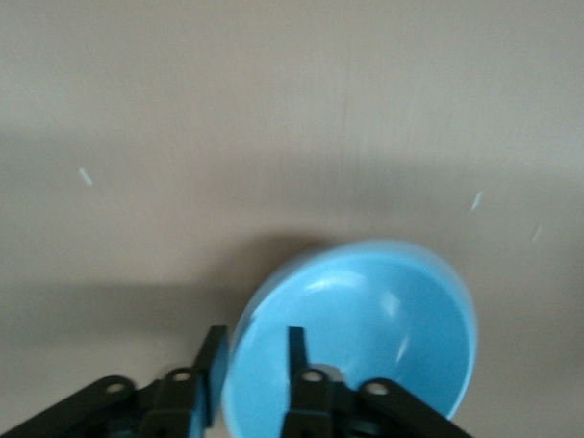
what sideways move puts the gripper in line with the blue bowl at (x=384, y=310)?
right by 6.9 cm
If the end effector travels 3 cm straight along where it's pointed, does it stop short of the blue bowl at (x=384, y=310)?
yes
